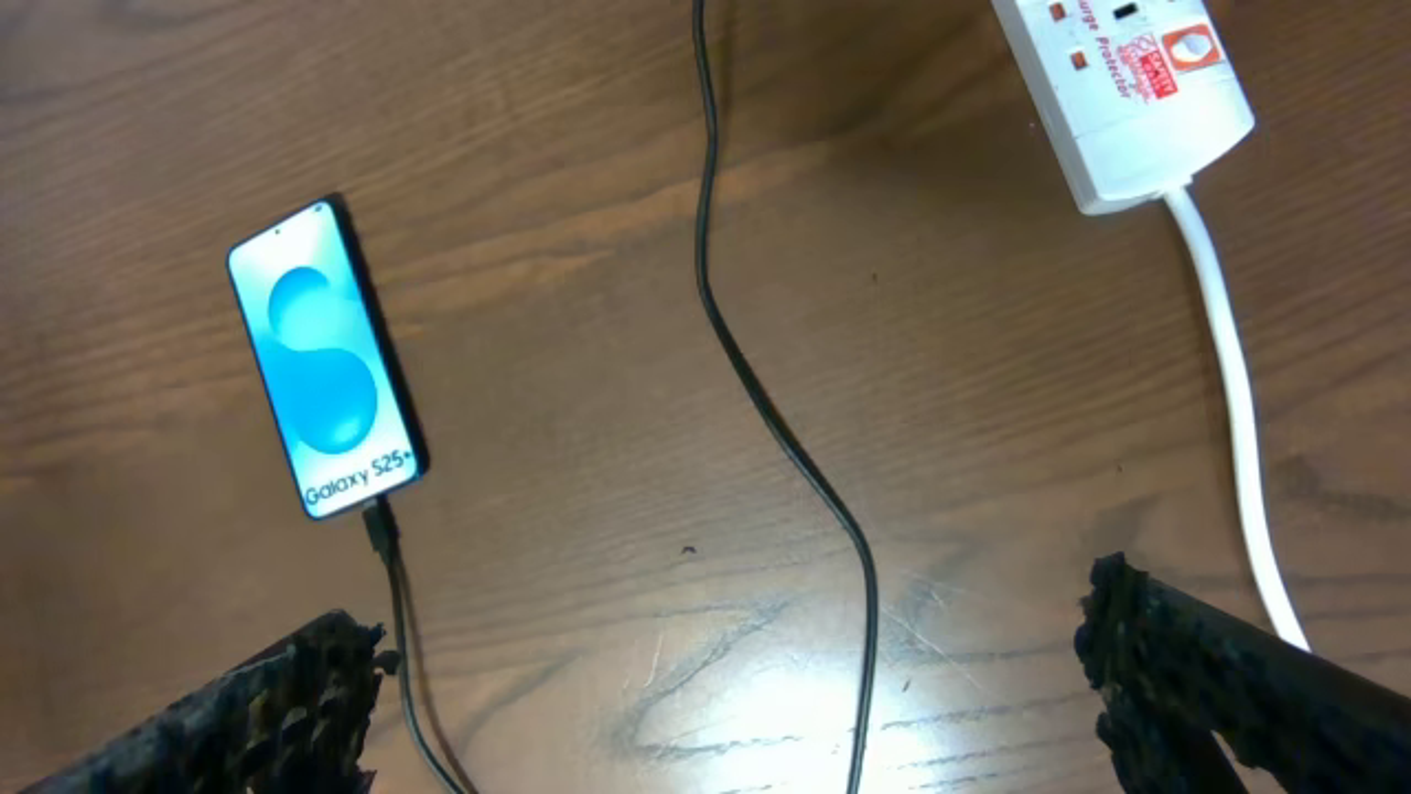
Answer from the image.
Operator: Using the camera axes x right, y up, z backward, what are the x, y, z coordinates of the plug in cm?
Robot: [16.6, 12.8, -27.5]
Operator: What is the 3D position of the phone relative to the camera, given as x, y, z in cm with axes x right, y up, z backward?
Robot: [-18.6, 0.3, -36.5]
